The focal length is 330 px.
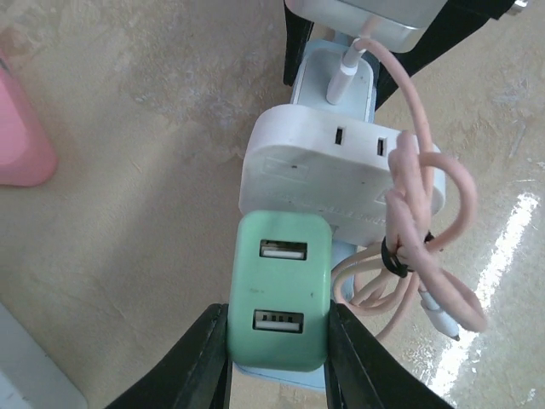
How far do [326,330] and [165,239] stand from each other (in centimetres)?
13.7

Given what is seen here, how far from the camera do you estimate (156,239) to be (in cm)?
19.5

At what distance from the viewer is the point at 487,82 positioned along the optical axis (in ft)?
0.688

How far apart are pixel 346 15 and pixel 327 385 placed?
3.96 inches

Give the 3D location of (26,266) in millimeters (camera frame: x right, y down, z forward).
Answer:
(-146, 36, 194)

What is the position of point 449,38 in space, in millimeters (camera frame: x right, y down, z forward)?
(76, -72, 142)

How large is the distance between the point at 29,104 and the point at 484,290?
0.296 metres

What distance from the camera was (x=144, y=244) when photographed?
19.5cm

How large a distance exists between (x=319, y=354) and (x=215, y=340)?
0.027 meters

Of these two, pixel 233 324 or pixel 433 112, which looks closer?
pixel 233 324

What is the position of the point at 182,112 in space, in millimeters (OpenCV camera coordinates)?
(-58, -59, 211)

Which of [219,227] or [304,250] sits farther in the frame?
[219,227]

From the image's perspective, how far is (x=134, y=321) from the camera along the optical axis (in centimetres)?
18.6

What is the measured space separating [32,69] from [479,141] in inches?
11.50

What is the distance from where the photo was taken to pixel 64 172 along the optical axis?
20.5 centimetres

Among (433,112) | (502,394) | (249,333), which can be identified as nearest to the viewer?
(249,333)

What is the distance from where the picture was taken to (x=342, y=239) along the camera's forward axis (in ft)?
0.425

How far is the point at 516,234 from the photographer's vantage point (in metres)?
0.190

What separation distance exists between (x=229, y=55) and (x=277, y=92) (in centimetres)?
4.1

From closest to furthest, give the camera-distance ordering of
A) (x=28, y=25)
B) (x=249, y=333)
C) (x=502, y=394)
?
(x=249, y=333) → (x=502, y=394) → (x=28, y=25)

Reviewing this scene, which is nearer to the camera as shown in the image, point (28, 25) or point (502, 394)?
point (502, 394)

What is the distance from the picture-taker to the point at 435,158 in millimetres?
75

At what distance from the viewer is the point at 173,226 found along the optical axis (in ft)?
0.645
